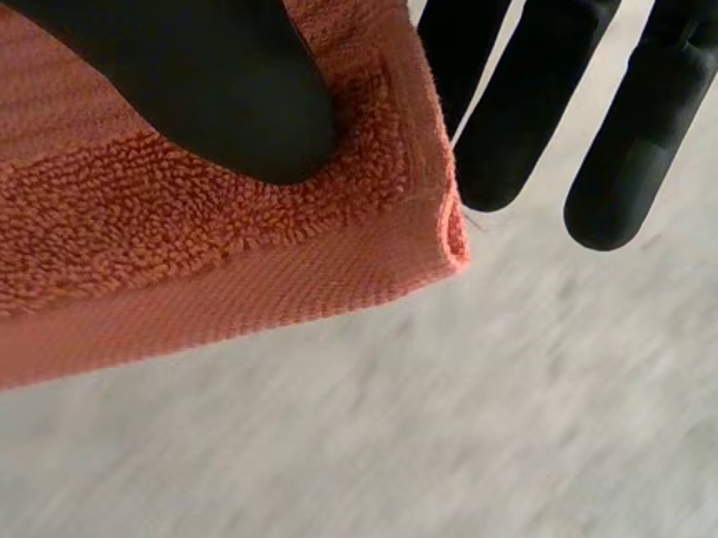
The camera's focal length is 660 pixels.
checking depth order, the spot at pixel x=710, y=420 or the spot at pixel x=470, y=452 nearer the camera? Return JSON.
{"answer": "spot at pixel x=470, y=452"}
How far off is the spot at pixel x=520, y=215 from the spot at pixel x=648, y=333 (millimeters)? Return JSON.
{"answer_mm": 214}
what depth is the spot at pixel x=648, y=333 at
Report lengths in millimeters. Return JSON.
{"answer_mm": 716}
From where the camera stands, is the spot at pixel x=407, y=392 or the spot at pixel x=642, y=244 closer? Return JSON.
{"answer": "spot at pixel x=407, y=392"}
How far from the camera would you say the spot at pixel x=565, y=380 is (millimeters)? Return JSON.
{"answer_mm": 674}
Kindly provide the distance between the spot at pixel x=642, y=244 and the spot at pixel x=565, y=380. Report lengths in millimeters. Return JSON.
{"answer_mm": 180}
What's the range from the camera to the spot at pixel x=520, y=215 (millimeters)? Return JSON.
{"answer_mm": 651}
